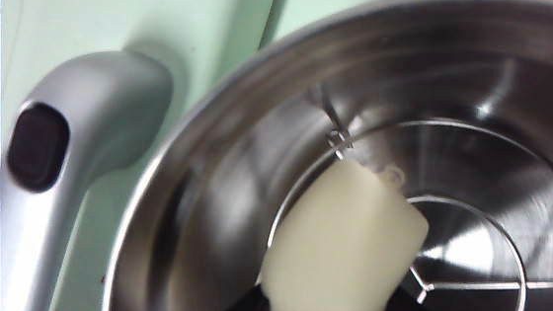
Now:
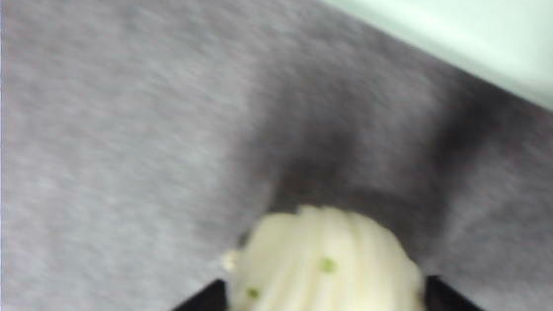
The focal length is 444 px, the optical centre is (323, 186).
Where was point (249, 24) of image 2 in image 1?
out of view
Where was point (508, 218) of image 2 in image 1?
out of view
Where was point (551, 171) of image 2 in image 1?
out of view
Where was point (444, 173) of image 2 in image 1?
out of view
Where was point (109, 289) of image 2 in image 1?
out of view
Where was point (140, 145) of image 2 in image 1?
out of view
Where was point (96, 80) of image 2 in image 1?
out of view
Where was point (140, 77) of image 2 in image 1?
out of view
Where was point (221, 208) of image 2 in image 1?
out of view
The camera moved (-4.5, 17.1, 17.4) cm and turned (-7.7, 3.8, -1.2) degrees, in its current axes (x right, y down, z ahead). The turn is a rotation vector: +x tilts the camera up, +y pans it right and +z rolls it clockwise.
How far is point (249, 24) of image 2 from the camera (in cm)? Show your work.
Same point in image 1: out of view, so can't triangulate
Depth by eye ≈ 11.2 cm
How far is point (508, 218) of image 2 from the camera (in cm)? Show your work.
Same point in image 1: out of view, so can't triangulate
Depth by eye ≈ 11.9 cm
